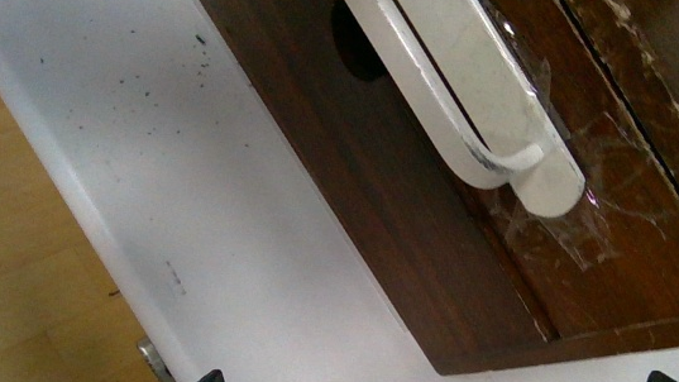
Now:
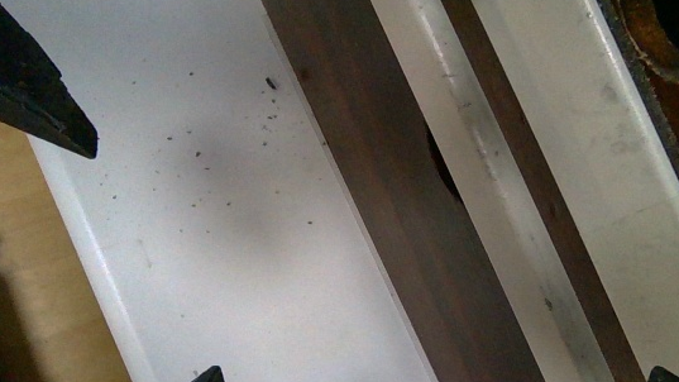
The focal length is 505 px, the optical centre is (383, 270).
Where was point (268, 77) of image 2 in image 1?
[197, 34]
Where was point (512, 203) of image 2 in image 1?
[389, 14]
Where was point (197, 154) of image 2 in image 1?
[147, 94]
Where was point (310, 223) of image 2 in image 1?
[246, 146]
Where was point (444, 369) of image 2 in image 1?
[368, 246]
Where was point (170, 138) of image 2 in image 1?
[122, 81]
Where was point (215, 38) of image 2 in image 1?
[149, 4]
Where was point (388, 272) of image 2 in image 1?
[315, 180]
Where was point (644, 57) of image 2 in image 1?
out of view
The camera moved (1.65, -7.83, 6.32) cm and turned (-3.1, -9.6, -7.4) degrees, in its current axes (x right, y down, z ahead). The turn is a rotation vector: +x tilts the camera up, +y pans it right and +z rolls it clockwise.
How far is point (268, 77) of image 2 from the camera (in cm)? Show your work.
Match in image 1: (197, 34)
Lens distortion: small
Corrected for the turn = (197, 34) rotated by (3.1, 9.6, 7.4) degrees = (317, -6)
Parallax in y = -6 − 77 = -83 px
Pixels from centre = -6 − 270 = -276 px
Depth = (focal length × move down − pixels from centre × move ahead) / parallax = (505 × (-7.83) − (-276) × 6.32) / (-83) = (-3954.15 − (-1744.32)) / (-83) = -2209.83 / (-83) = 26.6 cm
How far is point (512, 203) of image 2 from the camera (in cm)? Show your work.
Match in image 1: (389, 14)
Lens distortion: small
Corrected for the turn = (389, 14) rotated by (3.1, 9.6, 7.4) degrees = (513, -19)
Parallax in y = -19 − 203 = -222 px
Pixels from centre = -19 − 270 = -289 px
Depth = (focal length × move down − pixels from centre × move ahead) / parallax = (505 × (-7.83) − (-289) × 6.32) / (-222) = (-3954.15 − (-1826.48)) / (-222) = -2127.67 / (-222) = 9.6 cm
